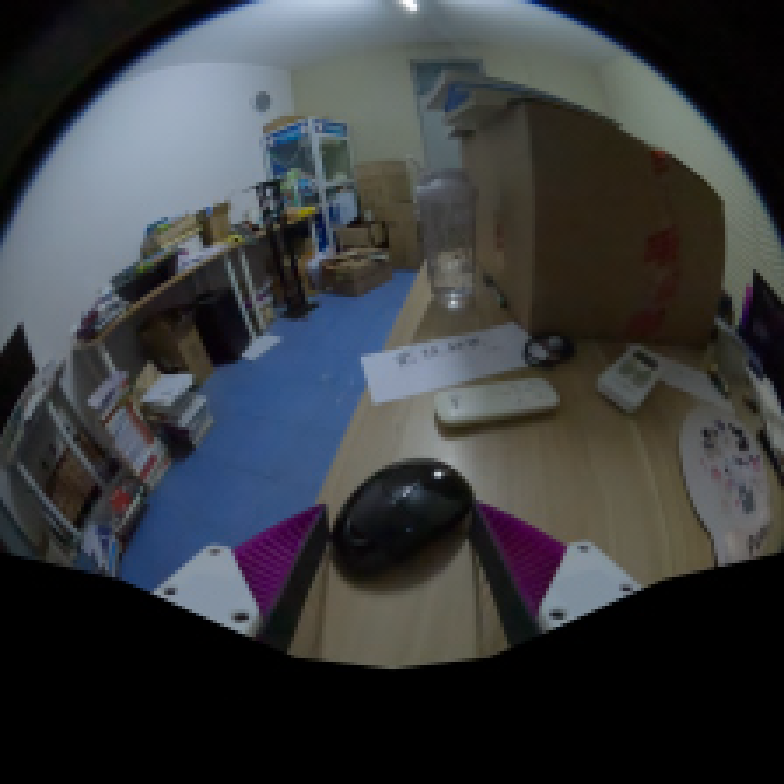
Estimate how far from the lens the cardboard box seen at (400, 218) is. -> Approximately 272.1 cm.
